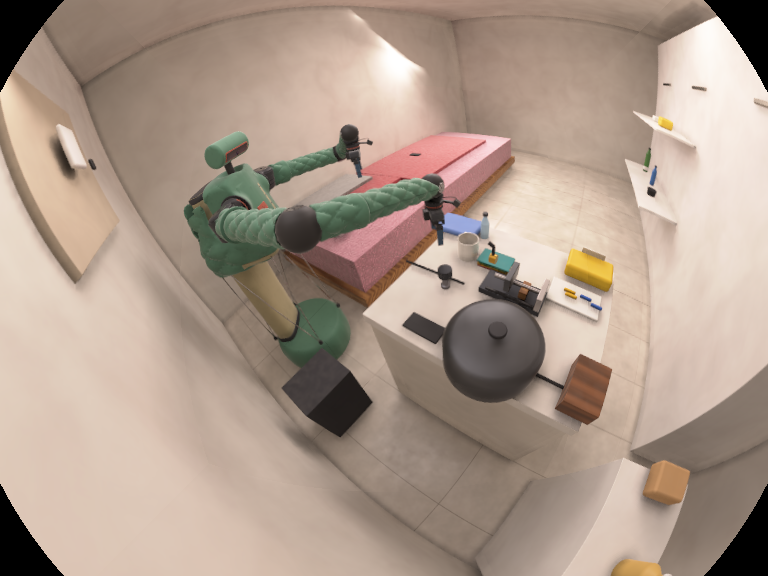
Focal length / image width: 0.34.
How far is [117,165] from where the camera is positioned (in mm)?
1020

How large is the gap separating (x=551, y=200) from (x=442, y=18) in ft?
11.788

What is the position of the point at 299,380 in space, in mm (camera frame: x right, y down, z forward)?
(-413, 452, 1169)

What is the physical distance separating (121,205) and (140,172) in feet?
1.881

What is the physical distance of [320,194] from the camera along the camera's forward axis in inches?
97.09

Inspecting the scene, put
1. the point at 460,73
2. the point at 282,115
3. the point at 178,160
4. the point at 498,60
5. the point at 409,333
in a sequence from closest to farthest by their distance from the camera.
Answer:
the point at 409,333 < the point at 178,160 < the point at 282,115 < the point at 498,60 < the point at 460,73

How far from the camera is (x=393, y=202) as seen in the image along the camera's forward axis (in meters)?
0.681

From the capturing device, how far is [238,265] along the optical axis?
113.1cm

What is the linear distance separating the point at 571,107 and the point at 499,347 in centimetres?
455.9

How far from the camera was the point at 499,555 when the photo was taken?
54.1 cm

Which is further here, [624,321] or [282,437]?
[624,321]

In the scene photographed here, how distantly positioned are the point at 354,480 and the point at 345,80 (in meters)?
3.479

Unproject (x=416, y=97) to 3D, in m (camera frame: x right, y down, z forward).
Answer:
(0.468, -2.745, 3.023)

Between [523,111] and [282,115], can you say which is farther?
[523,111]

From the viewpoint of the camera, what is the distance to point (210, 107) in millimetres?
1402

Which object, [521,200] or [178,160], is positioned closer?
[178,160]

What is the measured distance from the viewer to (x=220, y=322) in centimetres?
217.8

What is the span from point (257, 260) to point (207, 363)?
0.534 meters

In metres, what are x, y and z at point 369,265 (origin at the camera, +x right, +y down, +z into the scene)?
(-0.101, -0.157, 1.805)

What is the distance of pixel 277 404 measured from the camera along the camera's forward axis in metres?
1.520

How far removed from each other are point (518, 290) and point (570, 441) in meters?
1.025

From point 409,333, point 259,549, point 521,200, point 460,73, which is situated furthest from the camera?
point 460,73

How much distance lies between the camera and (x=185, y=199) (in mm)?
1592
